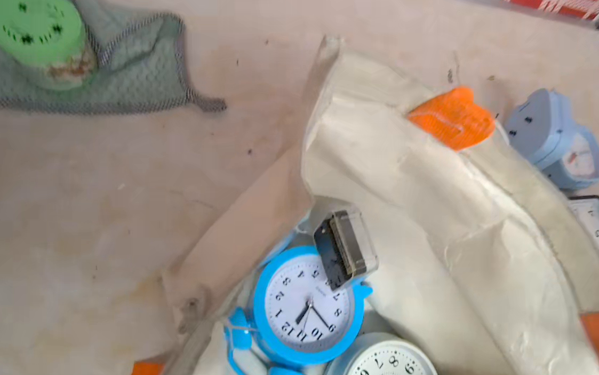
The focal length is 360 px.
Camera-to-point (1, 143) range?
Options: 71.9 centimeters | 40.1 centimeters | 129.1 centimeters
40.1 centimeters
Camera-to-green-lidded jar located at (37, 23) range?
Options: 166.3 centimeters | 342.6 centimeters | 80.8 centimeters | 39.2 centimeters
39.2 centimeters
Camera-to-blue twin-bell alarm clock located at (308, 306) range?
Options: 70.4 centimeters | 34.2 centimeters
34.2 centimeters
Camera-to-point (245, 311) range?
Options: 34.3 centimeters | 55.7 centimeters | 90.3 centimeters
34.3 centimeters
